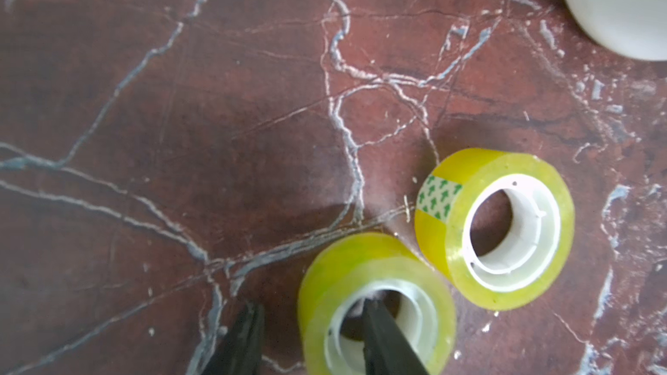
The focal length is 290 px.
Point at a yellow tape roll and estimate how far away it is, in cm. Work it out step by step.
Position in the image: (501, 280)
Edge pixels: (445, 274), (552, 167)
Size in pixels = sqrt((552 - 445)^2 + (274 - 167)^2) = 151 px
Actual size ≈ 4.8 cm
Depth = focal length * actual size / size in pixels = 290 * 4.8 / 151 = 9.2 cm
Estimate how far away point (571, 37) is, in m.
0.11
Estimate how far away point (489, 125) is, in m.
0.11
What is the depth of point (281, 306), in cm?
9.9
